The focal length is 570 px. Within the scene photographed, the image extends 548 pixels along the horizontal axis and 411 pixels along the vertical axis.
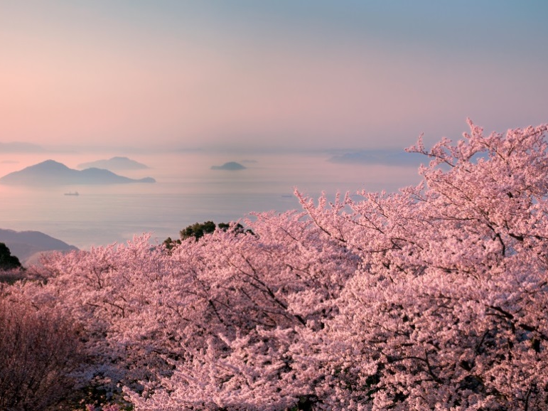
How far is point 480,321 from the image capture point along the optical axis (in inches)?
465

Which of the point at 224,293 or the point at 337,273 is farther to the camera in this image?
the point at 224,293

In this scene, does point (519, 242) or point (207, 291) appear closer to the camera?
point (519, 242)

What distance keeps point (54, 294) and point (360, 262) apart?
14.9 metres

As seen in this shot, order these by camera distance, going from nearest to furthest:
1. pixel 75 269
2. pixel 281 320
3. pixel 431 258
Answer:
pixel 431 258, pixel 281 320, pixel 75 269

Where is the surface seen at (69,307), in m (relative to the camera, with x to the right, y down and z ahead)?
(-7.99, 3.98, 22.19)

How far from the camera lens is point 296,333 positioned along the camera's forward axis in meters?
16.6

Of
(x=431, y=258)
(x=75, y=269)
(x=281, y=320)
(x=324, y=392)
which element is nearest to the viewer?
(x=431, y=258)

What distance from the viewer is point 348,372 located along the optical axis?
47.8 ft

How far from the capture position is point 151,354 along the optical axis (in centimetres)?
1948

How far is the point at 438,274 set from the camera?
448 inches

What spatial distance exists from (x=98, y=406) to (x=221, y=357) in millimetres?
7946

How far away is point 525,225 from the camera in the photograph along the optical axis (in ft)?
39.0

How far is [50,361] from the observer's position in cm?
1896

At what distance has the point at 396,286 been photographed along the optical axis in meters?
11.3

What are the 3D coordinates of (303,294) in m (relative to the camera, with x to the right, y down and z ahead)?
(0.78, 2.38, 15.35)

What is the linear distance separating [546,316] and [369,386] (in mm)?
5673

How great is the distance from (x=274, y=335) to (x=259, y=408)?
2967 mm

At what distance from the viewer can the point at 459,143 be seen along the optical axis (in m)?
15.6

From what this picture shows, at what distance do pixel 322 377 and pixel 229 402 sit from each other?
3155 mm

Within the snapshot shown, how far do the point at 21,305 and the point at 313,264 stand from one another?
11986 mm

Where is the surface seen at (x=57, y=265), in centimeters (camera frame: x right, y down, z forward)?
(-974, 271, 2564)

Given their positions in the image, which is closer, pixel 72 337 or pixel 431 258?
pixel 431 258
